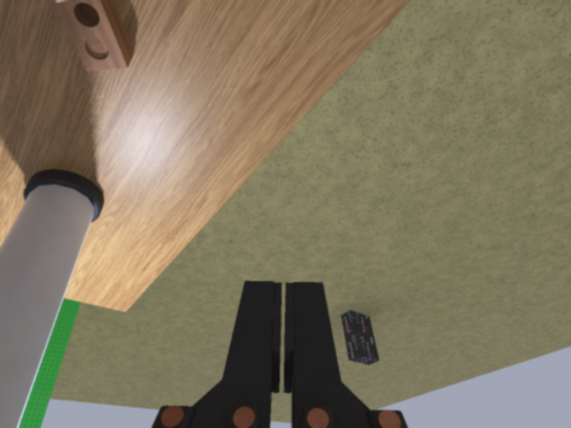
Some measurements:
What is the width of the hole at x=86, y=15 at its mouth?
1.9 cm
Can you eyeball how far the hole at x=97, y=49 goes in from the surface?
0.4 cm
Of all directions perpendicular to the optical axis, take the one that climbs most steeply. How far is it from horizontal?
49 degrees
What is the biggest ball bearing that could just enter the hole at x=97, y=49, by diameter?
1.9 cm
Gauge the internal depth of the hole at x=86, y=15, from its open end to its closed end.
2.0 cm
